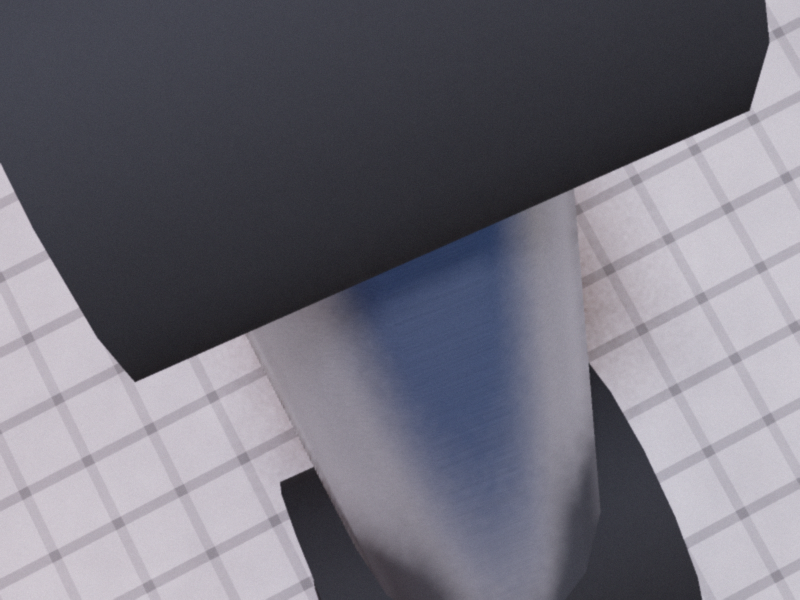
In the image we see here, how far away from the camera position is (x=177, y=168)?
0.180m

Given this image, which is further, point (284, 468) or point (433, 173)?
point (284, 468)

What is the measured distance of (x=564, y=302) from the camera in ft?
0.919

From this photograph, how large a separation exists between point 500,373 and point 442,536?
0.074 metres

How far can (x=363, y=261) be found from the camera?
206 millimetres

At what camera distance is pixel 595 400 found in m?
0.418

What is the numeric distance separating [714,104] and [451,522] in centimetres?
14.2

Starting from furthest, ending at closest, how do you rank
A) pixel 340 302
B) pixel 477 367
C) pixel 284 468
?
pixel 284 468
pixel 477 367
pixel 340 302

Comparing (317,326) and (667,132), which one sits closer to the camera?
(667,132)

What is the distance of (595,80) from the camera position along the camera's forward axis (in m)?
0.192

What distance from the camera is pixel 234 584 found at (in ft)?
1.887

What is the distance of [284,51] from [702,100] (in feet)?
0.200

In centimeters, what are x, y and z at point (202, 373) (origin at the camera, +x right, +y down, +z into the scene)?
(-7.6, 2.8, 58.7)

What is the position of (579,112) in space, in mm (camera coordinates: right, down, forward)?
(23, -24, 195)

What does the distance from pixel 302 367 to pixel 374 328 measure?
27 mm

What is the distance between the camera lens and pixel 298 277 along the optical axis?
20.2cm

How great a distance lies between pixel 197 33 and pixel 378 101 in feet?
0.076

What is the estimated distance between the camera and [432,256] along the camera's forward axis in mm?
230

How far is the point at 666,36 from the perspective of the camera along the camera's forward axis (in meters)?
0.192

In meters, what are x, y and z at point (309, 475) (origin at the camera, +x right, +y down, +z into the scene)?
(-0.026, 0.050, 0.438)

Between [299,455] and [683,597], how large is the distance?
204mm

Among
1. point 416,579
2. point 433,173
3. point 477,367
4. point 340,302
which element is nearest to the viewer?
point 433,173

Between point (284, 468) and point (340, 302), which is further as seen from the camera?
point (284, 468)
